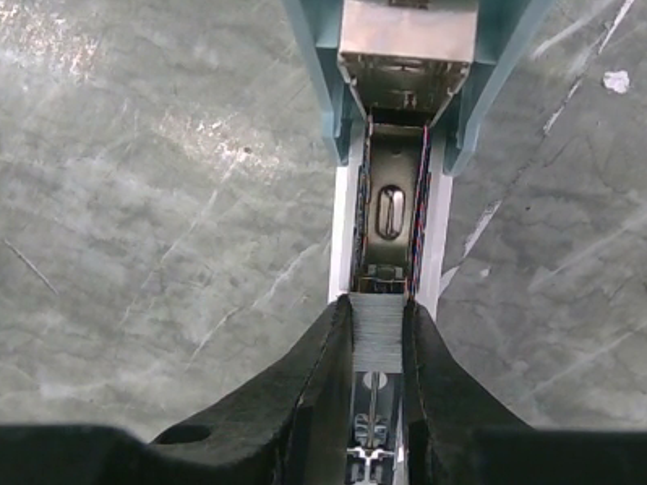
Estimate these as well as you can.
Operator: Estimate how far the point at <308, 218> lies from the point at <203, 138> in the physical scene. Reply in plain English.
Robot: The distance from the point at <203, 138> to the point at <308, 218> is 3.5 cm.
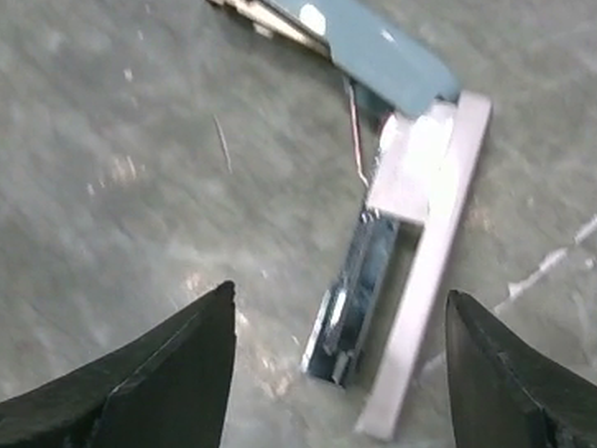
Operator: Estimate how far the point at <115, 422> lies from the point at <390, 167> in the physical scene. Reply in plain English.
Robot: The distance from the point at <390, 167> to the point at <115, 422> is 12.5 cm.
